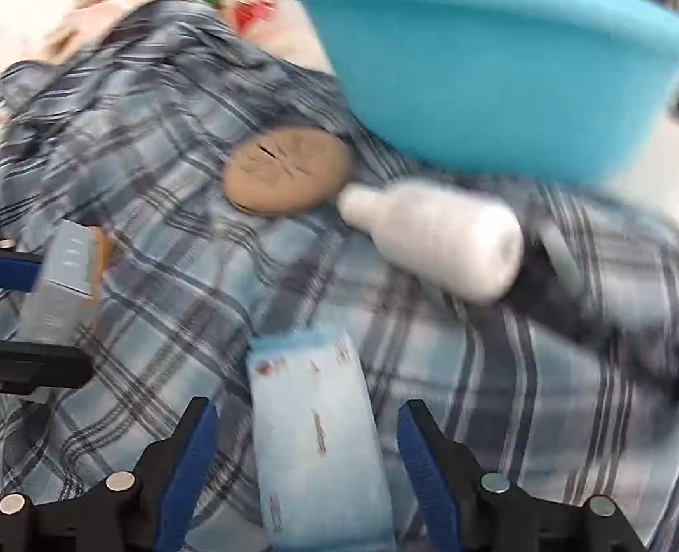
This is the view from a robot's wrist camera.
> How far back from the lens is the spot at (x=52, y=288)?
10.3 cm.
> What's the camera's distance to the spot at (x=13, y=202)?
25.7 cm.
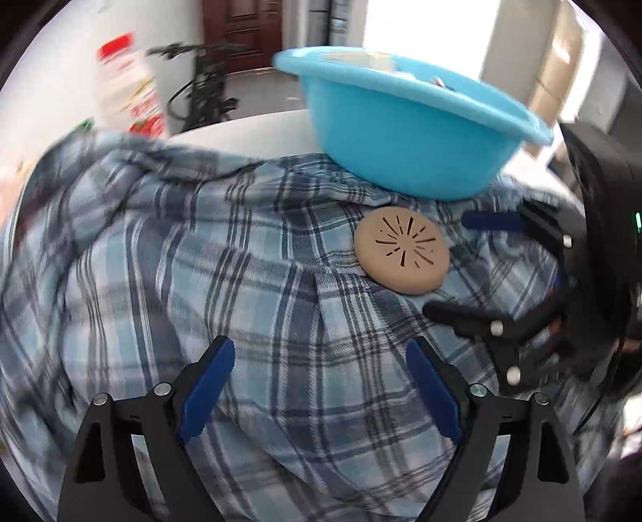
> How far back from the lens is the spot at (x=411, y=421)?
12.8 cm.
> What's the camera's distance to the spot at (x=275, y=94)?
212.7 cm.
